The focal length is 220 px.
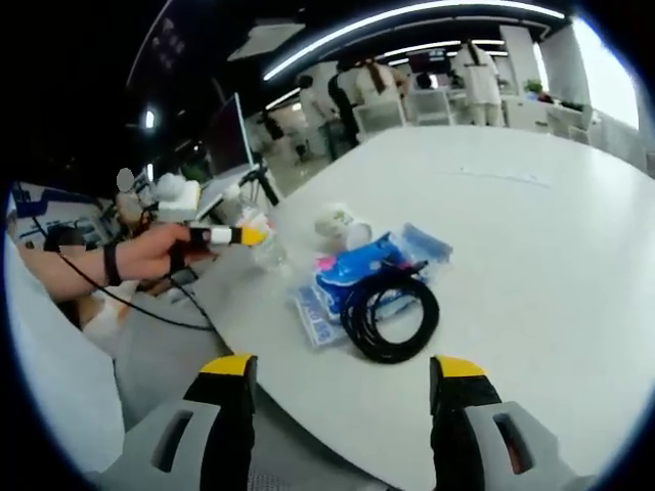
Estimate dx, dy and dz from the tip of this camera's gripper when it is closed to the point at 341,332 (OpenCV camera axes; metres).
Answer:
(-0.006, 0.035, 0.113)

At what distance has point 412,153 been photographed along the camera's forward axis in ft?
2.039

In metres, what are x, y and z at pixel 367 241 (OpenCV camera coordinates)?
(0.050, -0.021, 0.347)

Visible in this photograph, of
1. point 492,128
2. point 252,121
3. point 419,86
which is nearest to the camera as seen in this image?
point 492,128

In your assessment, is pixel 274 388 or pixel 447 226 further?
pixel 447 226

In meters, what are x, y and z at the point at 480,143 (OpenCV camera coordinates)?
(0.488, -0.380, 0.548)

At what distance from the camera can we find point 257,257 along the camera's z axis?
0.367 meters

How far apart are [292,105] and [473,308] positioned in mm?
4129

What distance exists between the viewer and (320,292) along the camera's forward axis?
0.266 meters

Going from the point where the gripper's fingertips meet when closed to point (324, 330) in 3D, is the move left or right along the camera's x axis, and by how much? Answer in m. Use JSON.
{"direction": "left", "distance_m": 0.026}

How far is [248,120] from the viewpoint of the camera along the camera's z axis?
3.844 m

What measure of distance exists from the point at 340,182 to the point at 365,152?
274 mm

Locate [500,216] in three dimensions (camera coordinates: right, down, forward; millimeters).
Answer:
(280, -66, 289)

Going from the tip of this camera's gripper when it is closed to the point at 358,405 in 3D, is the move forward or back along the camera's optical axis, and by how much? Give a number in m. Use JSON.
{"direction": "forward", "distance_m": 0.050}

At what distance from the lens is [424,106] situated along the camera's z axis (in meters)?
1.977

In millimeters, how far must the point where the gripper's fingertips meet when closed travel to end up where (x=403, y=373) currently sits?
105

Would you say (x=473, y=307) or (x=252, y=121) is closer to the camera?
(x=473, y=307)

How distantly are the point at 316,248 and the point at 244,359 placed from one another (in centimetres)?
31.9

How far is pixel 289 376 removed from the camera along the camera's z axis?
0.745 ft

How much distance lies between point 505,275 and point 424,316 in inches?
4.94

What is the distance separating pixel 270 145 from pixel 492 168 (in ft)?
14.613

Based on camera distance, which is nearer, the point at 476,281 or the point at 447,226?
the point at 476,281

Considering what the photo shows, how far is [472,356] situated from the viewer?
0.559 ft

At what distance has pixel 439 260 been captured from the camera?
0.257 metres

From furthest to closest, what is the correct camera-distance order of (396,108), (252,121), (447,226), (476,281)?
1. (252,121)
2. (396,108)
3. (447,226)
4. (476,281)

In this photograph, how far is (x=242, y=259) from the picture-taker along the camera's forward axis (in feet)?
1.600

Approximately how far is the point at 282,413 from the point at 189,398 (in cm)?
18.9
